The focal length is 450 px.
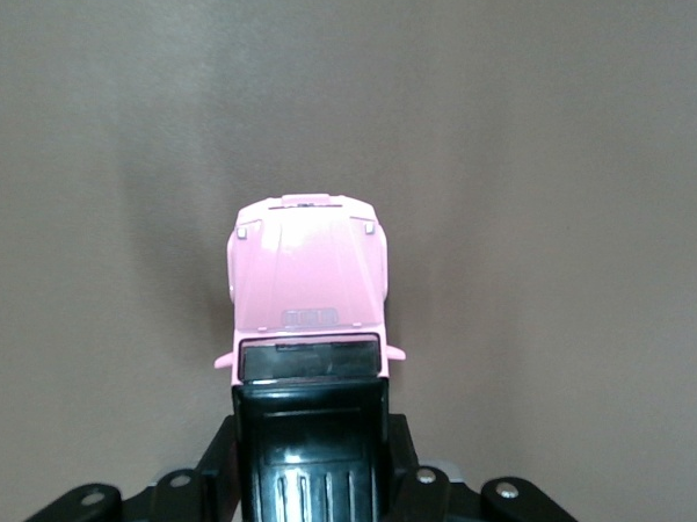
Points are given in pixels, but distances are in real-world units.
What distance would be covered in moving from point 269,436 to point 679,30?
21.8 cm

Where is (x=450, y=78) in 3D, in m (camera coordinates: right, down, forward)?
(0.039, -0.070, 0.173)

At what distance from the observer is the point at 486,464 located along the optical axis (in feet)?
0.62

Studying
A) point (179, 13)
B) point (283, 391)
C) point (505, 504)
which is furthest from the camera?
point (179, 13)

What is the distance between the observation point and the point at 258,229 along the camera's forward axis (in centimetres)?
13.4

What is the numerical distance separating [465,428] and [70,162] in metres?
0.18

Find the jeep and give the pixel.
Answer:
[306,281]

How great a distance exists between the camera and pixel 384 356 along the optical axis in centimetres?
12.9

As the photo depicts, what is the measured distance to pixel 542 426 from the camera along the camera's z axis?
0.19m

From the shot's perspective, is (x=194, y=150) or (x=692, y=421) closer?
(x=194, y=150)

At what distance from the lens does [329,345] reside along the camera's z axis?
130 mm

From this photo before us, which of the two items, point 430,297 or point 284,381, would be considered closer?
point 284,381

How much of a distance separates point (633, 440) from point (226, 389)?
0.586 ft

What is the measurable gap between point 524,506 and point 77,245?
0.16 m

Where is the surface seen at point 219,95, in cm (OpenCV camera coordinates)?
(-4.6, -6.0, 16.2)

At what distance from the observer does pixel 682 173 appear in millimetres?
189

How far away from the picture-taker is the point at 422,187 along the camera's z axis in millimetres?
175

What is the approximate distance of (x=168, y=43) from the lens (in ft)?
0.52
